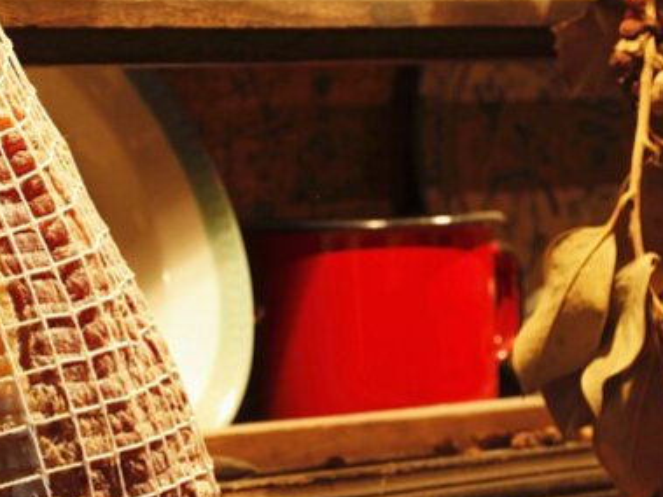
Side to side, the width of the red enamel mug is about 13 cm.
